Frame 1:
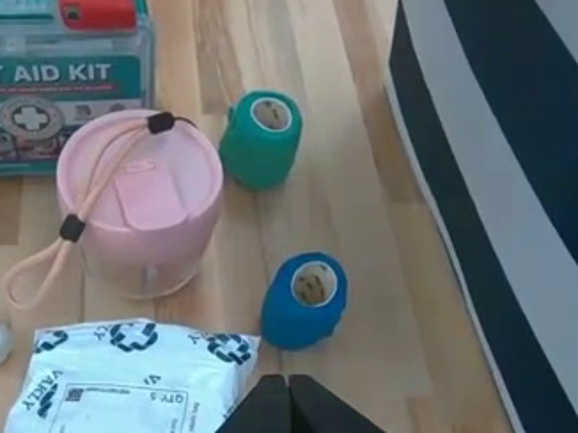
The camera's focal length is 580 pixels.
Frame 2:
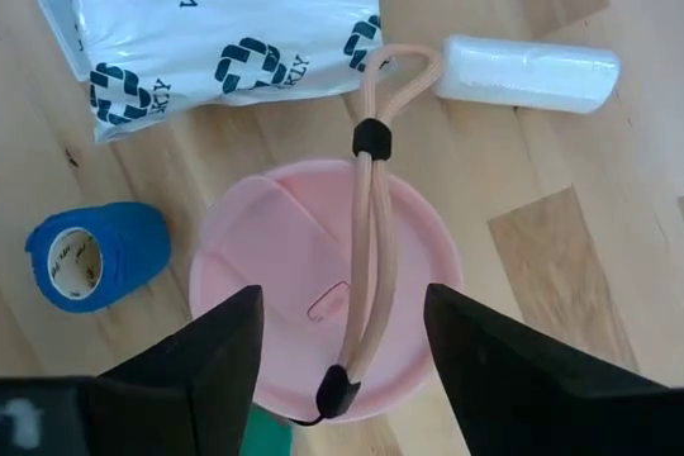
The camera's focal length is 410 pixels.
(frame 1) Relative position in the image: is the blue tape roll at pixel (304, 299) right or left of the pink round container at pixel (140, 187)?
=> right
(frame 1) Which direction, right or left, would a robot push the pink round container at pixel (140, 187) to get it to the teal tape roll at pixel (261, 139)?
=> right
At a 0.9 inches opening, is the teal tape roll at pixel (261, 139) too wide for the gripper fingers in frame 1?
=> yes
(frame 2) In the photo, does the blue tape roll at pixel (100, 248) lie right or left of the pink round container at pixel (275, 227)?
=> left
